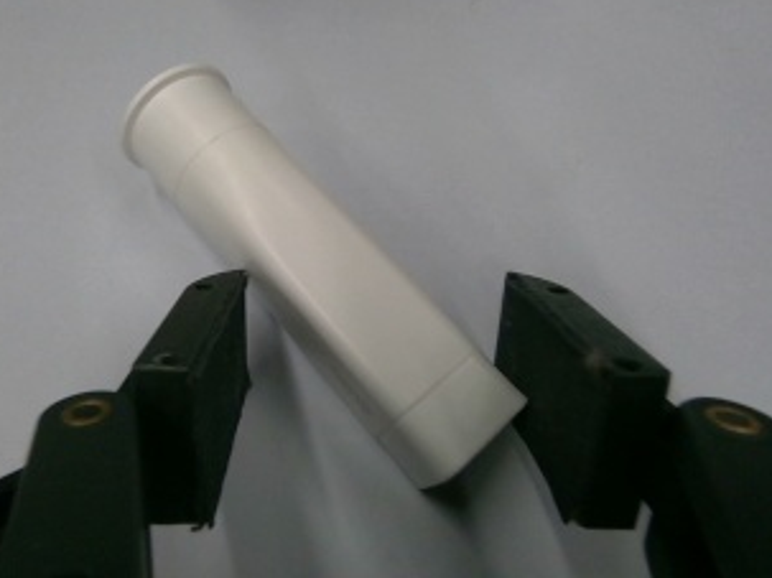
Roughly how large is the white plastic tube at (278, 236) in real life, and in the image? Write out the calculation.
Physical span ≈ 8.0 cm
Edges: (141, 89), (478, 451)
Span in pixels = √((478 − 141)² + (451 − 89)²) = 495 px
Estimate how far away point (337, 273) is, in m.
0.086
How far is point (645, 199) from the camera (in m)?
0.129
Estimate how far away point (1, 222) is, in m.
0.122
